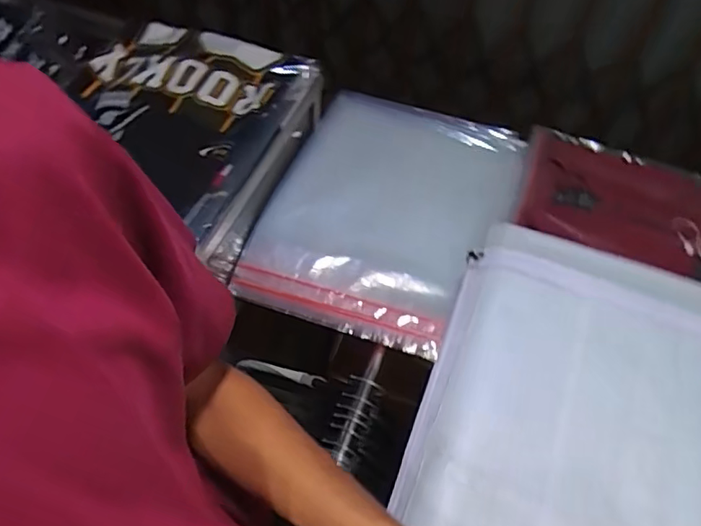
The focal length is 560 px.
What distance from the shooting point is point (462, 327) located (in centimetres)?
56.3

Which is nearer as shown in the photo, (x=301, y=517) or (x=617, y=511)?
(x=301, y=517)

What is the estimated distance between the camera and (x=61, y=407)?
0.214m

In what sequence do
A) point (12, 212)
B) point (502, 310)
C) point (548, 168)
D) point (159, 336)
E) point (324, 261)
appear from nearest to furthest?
point (12, 212)
point (159, 336)
point (502, 310)
point (324, 261)
point (548, 168)

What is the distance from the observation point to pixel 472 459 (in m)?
0.489

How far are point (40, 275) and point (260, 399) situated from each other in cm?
25.6

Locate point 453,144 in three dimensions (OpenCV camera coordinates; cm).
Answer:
(15.6, -18.1, 84.7)

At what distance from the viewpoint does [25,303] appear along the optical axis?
210mm

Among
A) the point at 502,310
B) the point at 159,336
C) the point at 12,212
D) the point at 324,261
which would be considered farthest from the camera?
the point at 324,261

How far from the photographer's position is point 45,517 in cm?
20.5

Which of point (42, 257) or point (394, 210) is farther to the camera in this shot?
point (394, 210)

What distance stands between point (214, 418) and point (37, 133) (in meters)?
0.267

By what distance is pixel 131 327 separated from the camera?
0.841 ft

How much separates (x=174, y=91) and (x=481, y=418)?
52.5 cm

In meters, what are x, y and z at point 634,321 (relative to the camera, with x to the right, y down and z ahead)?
(0.286, 0.059, 0.558)

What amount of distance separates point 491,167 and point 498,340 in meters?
0.342

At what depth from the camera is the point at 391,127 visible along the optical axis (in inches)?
33.46

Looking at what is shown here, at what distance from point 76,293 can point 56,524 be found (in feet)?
0.290

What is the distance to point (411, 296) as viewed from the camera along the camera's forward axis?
2.257 feet

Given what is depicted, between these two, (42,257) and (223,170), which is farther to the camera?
(223,170)

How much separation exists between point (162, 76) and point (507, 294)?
50.3 cm

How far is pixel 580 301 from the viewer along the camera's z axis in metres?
0.570

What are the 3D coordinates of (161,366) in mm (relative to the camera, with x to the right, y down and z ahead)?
(-96, 53, 282)
